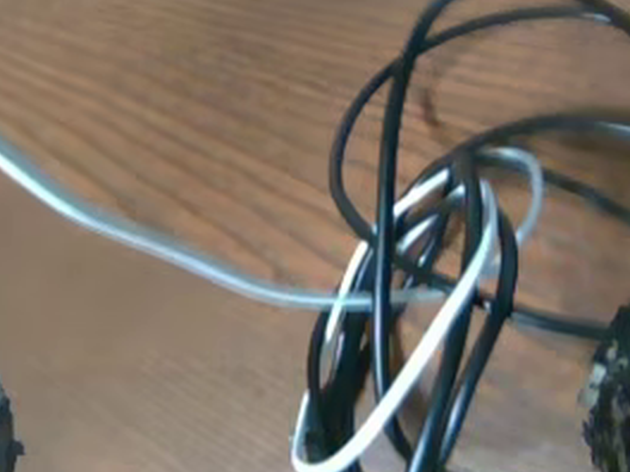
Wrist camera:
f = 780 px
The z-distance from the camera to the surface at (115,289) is 37 cm.
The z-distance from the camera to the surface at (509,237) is 27 cm.
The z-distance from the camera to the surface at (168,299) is 35 cm.
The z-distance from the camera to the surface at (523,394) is 26 cm.
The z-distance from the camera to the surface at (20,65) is 46 cm.
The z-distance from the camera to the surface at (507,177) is 28 cm.
